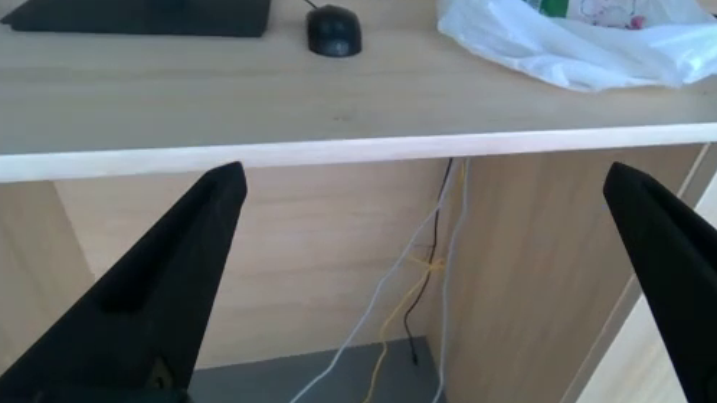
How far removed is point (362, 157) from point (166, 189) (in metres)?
0.678

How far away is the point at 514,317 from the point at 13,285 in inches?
30.76

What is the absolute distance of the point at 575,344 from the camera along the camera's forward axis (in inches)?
25.25

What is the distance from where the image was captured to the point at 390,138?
324 millimetres

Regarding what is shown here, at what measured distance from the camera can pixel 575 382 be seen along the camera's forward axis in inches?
25.62

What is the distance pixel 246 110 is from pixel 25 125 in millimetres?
137

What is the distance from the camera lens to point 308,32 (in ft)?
1.479

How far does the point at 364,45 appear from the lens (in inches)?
18.58

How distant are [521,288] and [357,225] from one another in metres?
0.381

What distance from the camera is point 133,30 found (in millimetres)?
460

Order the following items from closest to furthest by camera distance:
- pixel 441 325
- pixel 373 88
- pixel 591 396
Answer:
pixel 373 88, pixel 591 396, pixel 441 325

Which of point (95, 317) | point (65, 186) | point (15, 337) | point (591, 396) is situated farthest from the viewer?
point (65, 186)

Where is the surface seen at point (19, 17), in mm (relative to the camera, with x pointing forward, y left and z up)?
(458, 310, 169)

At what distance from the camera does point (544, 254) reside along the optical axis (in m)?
0.695

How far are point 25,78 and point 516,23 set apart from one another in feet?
1.313

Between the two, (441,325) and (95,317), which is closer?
(95,317)

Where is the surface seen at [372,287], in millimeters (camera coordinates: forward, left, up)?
(1153, -38, -208)

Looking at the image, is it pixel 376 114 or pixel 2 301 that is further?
pixel 2 301

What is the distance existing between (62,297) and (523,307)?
31.35 inches

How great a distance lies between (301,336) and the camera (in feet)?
4.050

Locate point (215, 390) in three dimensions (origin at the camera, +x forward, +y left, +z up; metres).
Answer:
(1.197, 0.346, -0.465)

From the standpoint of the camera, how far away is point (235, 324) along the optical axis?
3.837ft

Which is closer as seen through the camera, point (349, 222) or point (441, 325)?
point (349, 222)
